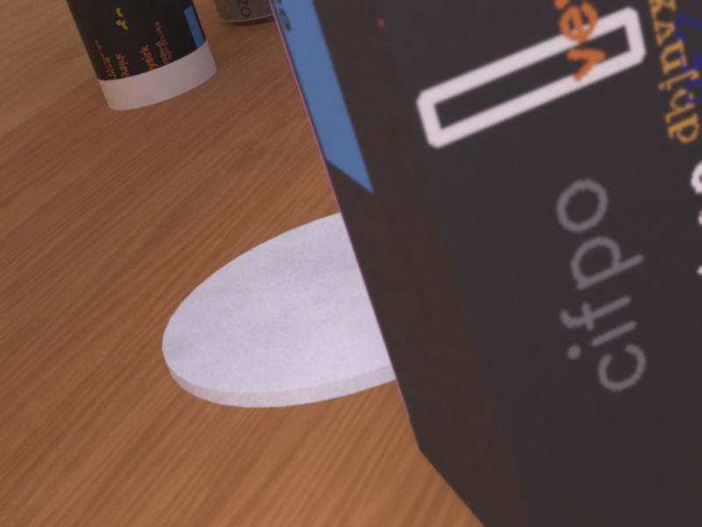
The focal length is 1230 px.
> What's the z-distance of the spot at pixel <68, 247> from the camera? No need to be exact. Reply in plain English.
From where the picture was taken, the spot at pixel <68, 247> is about 42 cm away.
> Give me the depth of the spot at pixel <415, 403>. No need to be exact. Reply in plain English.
The distance between the lens and the spot at pixel <415, 403> is 23 cm.
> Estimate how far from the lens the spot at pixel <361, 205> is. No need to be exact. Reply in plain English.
The scene depth at the spot at pixel <361, 205> is 21 cm.
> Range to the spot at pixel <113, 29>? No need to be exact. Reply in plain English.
Seen from the camera, the spot at pixel <113, 29> lies at a depth of 55 cm.
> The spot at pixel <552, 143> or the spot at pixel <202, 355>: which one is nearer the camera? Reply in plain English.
Of the two, the spot at pixel <552, 143> and the spot at pixel <202, 355>, the one nearest the camera is the spot at pixel <552, 143>.
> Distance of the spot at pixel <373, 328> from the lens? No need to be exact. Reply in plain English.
The distance between the lens and the spot at pixel <373, 328> is 29 cm.
